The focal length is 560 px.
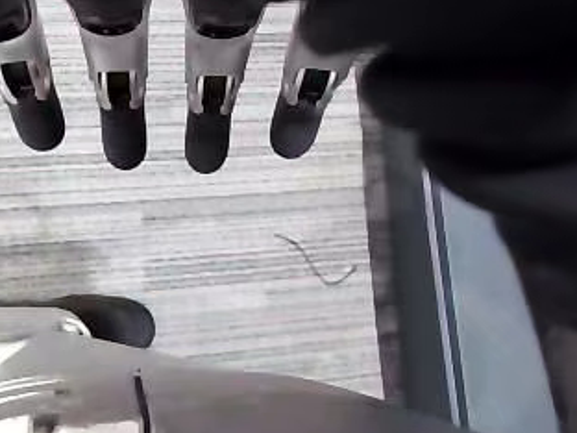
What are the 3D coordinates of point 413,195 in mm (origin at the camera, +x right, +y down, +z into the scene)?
(111, -17, 550)

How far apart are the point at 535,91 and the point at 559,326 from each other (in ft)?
0.127

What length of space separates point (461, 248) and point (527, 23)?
484mm

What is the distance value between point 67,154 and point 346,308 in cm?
34.7

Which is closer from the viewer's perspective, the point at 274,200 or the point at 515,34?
the point at 515,34

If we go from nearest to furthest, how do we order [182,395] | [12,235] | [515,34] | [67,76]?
[515,34]
[182,395]
[12,235]
[67,76]

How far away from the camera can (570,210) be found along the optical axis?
7.5cm

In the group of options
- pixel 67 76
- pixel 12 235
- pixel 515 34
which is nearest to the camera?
pixel 515 34

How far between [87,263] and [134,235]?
0.057m

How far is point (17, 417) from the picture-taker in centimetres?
9.4

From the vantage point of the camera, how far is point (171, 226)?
23.21 inches

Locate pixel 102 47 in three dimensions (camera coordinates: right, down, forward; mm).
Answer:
(-46, -42, 140)

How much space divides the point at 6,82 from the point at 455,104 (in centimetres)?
11.4

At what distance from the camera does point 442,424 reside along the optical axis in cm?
10.4

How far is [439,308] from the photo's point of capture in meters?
0.515

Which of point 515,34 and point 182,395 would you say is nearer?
point 515,34

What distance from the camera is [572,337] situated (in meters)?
0.088

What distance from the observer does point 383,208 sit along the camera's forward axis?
0.672 meters

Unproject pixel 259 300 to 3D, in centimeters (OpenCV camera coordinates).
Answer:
(-3.1, 9.2, 60.7)

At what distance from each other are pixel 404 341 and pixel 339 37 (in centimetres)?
58.8

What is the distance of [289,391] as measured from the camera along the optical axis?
11.5cm

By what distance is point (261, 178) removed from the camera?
2.082ft

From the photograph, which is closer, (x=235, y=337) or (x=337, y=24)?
(x=337, y=24)
